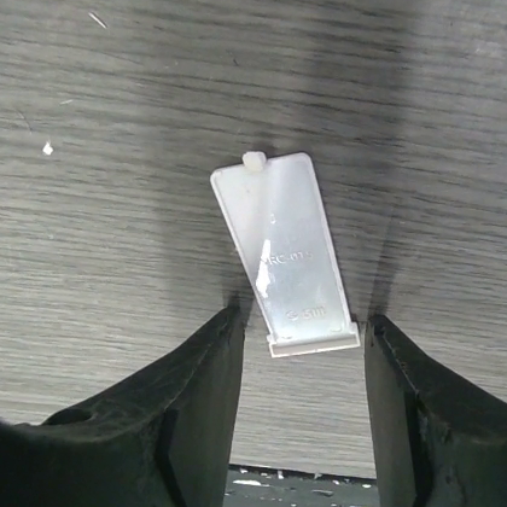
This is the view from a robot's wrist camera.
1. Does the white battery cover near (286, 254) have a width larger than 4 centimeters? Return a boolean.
False
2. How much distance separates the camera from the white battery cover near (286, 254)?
13.4 centimeters
